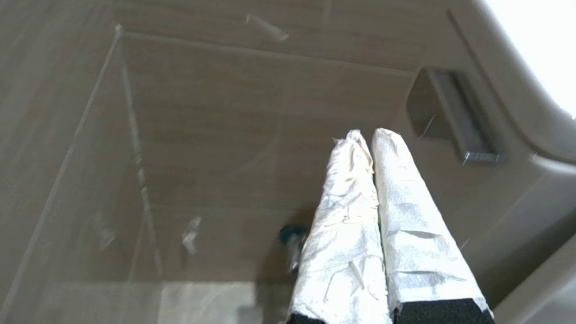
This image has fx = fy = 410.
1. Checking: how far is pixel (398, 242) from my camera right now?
8.0 cm
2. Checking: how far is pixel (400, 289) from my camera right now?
7.3 cm
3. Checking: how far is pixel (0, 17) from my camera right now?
20.9 cm
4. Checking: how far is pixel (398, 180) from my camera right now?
9.2 cm
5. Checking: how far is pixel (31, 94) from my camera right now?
24.5 cm
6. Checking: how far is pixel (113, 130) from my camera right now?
42.4 cm
